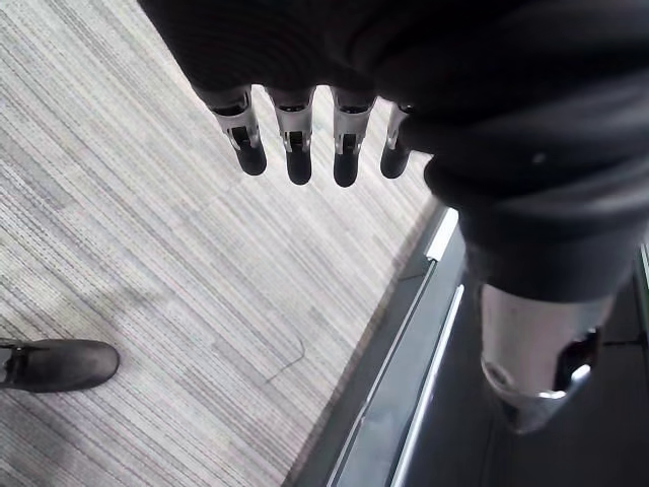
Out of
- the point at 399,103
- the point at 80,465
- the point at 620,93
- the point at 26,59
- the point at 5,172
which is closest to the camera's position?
the point at 620,93

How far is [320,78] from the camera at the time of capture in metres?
0.087

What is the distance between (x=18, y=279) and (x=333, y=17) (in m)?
0.563

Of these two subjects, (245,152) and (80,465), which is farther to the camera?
(80,465)

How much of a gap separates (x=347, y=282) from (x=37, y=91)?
0.645 metres

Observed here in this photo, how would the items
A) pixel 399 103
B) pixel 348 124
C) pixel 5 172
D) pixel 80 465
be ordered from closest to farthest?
pixel 399 103 < pixel 348 124 < pixel 80 465 < pixel 5 172

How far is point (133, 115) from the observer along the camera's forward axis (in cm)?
56.4

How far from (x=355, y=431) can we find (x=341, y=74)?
0.523 m

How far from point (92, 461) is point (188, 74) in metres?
0.535

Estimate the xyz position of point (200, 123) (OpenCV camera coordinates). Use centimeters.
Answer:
(-27.2, -26.0, 63.0)

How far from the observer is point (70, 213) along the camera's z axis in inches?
18.49

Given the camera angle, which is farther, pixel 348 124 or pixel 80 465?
pixel 80 465

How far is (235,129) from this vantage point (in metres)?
0.136

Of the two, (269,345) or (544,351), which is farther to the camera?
(269,345)

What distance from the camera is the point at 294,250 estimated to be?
66.5 centimetres

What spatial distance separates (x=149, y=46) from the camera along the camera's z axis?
0.618m

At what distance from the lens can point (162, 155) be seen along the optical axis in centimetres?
57.1

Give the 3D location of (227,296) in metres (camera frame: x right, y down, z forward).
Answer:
(-0.194, 0.082, 0.561)

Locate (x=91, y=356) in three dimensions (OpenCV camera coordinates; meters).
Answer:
(-0.334, 0.145, 0.425)

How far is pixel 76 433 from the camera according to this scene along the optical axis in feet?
1.332

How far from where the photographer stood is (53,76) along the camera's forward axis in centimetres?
50.8

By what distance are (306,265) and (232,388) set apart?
27.3cm

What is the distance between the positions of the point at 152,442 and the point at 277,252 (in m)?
0.367
